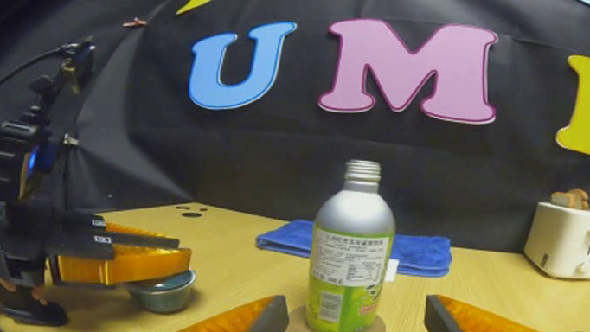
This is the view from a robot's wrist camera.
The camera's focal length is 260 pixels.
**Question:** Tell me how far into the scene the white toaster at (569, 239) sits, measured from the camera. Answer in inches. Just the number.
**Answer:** 9.4

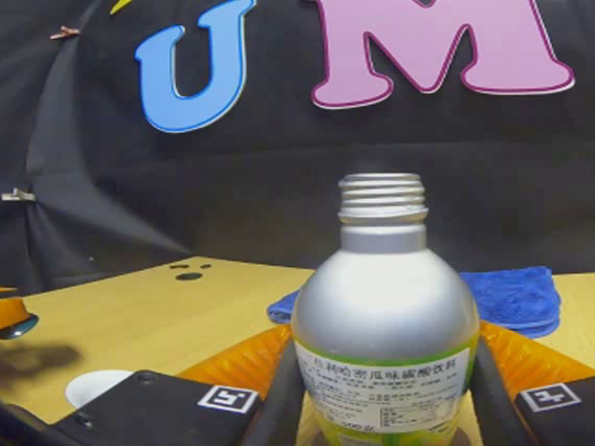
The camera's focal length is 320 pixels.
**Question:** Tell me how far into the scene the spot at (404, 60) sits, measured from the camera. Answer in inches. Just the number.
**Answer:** 13.5

